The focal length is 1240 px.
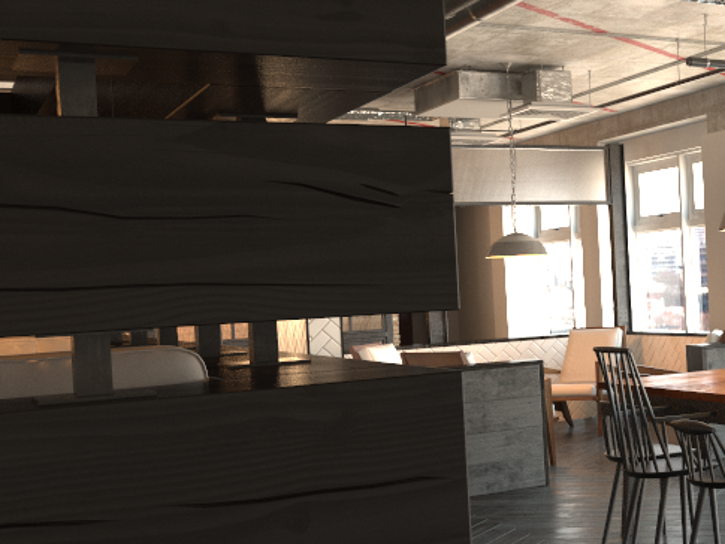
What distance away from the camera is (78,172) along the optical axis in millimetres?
1927

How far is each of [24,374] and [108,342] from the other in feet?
0.94

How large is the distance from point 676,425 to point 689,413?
0.66 metres

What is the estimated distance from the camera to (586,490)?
26.0 feet

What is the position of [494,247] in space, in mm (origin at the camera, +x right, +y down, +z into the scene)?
(984, -198, 10170)

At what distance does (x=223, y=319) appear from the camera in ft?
6.46

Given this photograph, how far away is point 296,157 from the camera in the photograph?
2.00 m

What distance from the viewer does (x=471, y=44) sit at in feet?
31.1

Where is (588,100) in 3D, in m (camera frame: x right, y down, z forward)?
(2.09, -1.69, 12.37)

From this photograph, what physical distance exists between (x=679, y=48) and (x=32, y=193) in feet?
27.0

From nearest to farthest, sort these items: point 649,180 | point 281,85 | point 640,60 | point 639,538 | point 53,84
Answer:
point 281,85 → point 53,84 → point 639,538 → point 640,60 → point 649,180

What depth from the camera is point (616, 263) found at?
1310 cm

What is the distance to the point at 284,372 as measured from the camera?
234cm

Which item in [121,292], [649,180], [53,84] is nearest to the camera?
[121,292]

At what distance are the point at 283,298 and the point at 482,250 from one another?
16.4m

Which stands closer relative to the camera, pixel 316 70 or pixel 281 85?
pixel 316 70

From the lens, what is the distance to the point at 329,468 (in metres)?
2.00

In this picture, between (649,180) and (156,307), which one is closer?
(156,307)

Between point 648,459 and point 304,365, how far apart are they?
3565mm

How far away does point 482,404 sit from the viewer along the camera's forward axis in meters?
8.22

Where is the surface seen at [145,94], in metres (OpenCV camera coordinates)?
(-0.41, -0.37, 2.94)

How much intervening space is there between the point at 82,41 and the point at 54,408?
19.4 inches

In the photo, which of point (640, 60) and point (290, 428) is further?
point (640, 60)
